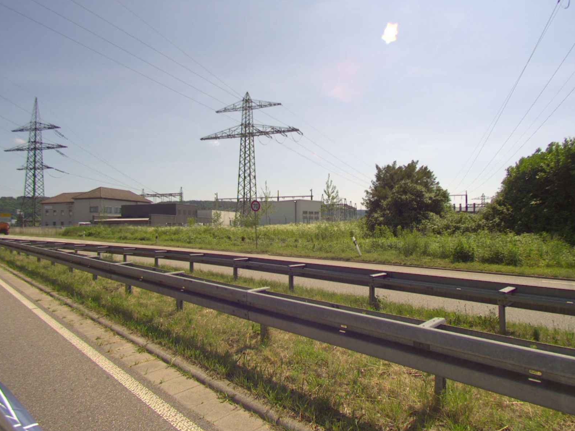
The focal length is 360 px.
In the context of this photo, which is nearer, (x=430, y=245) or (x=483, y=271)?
(x=483, y=271)

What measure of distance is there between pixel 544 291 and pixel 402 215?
19.1m

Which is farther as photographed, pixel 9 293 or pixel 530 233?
pixel 530 233

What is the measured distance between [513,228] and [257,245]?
51.8 ft

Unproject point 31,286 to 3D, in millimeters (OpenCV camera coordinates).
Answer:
(-6079, 1631, 8588)

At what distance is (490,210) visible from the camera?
22206 millimetres

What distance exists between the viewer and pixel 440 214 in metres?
26.2

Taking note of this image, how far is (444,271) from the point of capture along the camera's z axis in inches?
549

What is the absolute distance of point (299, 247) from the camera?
23084 mm

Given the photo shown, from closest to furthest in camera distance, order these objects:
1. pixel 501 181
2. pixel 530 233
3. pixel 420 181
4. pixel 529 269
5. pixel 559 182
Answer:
1. pixel 529 269
2. pixel 530 233
3. pixel 559 182
4. pixel 501 181
5. pixel 420 181

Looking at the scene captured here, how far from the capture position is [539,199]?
68.5 feet

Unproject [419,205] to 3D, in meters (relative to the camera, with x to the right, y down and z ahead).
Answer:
(9.37, -0.72, 25.72)

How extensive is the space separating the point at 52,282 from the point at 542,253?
650 inches

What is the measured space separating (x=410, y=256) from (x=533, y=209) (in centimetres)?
955

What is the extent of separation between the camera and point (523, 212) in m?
20.5

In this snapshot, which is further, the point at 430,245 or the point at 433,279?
the point at 430,245

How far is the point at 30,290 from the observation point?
816cm

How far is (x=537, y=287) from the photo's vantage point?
9709mm

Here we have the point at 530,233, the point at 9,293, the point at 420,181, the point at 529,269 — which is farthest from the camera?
the point at 420,181

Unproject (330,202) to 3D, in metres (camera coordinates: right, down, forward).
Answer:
(3.98, -1.19, 33.30)

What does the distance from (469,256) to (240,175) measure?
160ft

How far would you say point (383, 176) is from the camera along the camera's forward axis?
2969 centimetres

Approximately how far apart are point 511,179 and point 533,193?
4.90 feet
